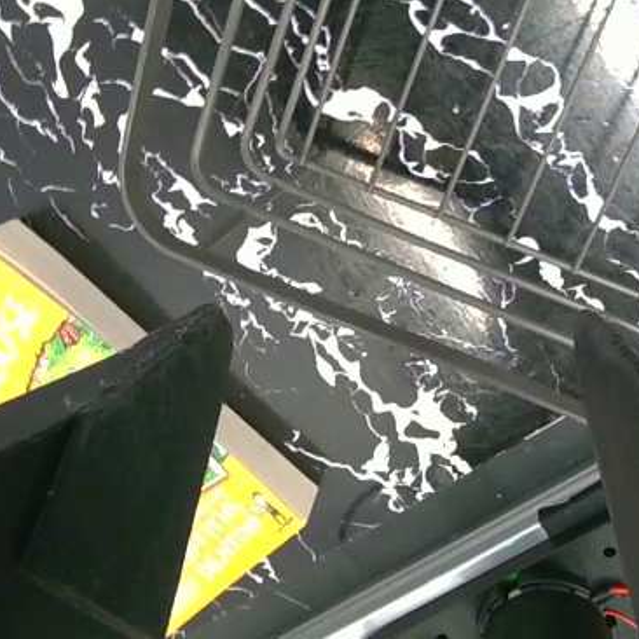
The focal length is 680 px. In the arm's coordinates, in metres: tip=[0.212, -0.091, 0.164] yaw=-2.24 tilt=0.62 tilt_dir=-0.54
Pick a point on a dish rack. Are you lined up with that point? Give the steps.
Dish rack: at (381, 198)
Spot straight below the gripper: (438, 184)
Offset right in the image ≈ -0.025 m
Offset up in the image ≈ -0.007 m
Image right, in the arm's axes = (cos(yaw), sin(yaw)) = (cos(-2.24), sin(-2.24)) = (-0.620, -0.784)
Image up, in the arm's axes = (-sin(yaw), cos(yaw)) = (0.784, -0.620)
Move = offset right · image right + offset up · image up = -0.025 · (-0.620, -0.784) + (-0.007) · (0.784, -0.620) = (0.010, 0.024) m
Goal = tip + move = (0.212, -0.091) + (0.010, 0.024) = (0.222, -0.067) m
Distance to move = √(0.010² + 0.024²) = 0.026 m
Lined up (within 0.02 m)? 0.026 ≥ 0.02, so no
